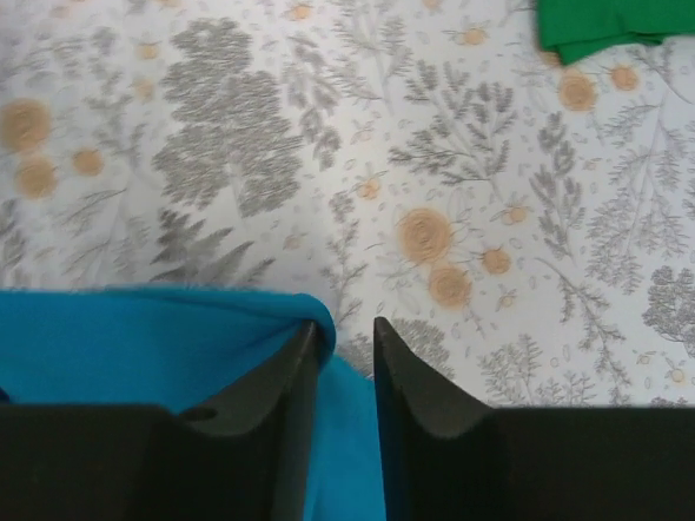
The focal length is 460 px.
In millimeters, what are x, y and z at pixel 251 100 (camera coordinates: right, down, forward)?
(-71, -118, 343)

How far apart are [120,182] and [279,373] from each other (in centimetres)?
29.4

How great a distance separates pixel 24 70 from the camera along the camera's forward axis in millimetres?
343

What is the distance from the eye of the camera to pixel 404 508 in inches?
2.90

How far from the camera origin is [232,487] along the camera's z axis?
54 mm

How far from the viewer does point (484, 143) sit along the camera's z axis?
0.342 metres

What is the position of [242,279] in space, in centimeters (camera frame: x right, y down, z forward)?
(-7.5, 1.4, 33.1)

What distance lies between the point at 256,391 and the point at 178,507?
0.044m

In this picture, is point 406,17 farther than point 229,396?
Yes

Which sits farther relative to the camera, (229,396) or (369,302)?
(369,302)

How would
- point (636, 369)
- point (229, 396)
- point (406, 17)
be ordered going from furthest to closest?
point (406, 17) → point (636, 369) → point (229, 396)

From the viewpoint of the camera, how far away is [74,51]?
13.57 inches

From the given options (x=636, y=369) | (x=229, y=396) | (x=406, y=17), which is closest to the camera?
(x=229, y=396)

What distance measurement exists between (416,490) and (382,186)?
0.290 meters

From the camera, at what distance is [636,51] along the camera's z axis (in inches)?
13.77

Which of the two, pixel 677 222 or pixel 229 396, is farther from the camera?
pixel 677 222

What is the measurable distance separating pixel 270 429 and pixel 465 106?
32.4cm

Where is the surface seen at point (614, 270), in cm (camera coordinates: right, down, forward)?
(19.5, 0.7, 33.5)

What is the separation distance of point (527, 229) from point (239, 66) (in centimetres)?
24.4

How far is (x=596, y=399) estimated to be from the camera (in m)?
0.326

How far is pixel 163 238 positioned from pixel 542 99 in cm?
29.8

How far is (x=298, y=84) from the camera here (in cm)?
34.4

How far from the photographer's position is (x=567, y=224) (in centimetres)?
33.7
